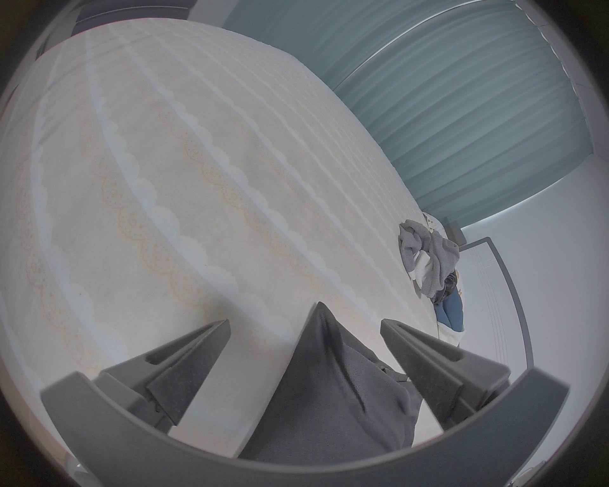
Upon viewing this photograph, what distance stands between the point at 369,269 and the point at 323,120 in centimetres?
37.6

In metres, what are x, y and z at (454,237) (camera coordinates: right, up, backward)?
(1.361, 0.060, -1.164)

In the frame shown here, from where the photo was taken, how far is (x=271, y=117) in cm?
21.4

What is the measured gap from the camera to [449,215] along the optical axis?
4.036 ft

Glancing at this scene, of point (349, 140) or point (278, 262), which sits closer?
point (278, 262)

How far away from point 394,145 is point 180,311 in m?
1.583

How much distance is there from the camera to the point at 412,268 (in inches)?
13.68

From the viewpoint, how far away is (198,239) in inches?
4.05

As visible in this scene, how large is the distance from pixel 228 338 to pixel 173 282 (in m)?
0.049

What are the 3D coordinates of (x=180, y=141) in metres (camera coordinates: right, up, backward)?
(-0.110, 0.092, -0.112)

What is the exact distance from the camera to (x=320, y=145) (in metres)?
0.281

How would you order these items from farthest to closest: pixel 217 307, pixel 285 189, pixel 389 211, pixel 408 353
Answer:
1. pixel 389 211
2. pixel 285 189
3. pixel 217 307
4. pixel 408 353

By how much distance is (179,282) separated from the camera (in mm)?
86

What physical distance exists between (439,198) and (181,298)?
1774 mm

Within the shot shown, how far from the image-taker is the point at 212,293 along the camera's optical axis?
0.320 feet

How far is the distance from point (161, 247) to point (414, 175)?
1.641 m

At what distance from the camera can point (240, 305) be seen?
0.351 feet

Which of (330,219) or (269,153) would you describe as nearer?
(269,153)

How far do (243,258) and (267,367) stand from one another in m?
0.083

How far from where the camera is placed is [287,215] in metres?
0.165

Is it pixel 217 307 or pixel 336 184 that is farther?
pixel 336 184

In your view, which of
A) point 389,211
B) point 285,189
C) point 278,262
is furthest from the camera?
point 389,211

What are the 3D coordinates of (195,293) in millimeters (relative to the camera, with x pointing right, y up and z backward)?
(-68, -32, -91)
